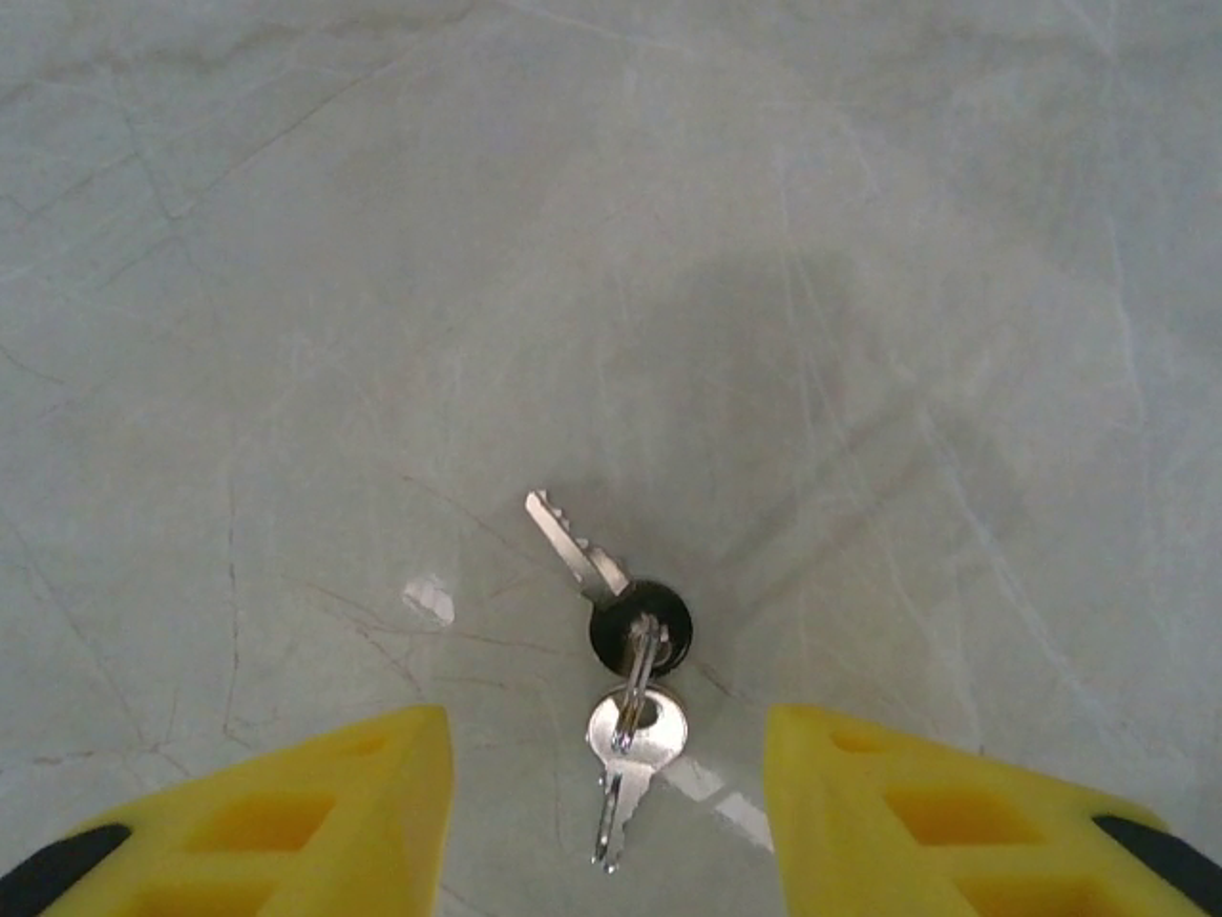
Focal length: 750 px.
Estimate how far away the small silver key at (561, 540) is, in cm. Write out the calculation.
Physical size ≈ 1.7 cm
Opposite edges: (525, 504), (615, 595)
Size in pixels = sqrt((615 - 525)^2 + (595 - 504)^2) = 128 px
Depth = focal length * physical size / size in pixels = 750 * 1.7 / 128 = 10.0 cm
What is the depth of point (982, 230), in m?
0.089
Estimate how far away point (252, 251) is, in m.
0.104
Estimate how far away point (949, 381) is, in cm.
9.2
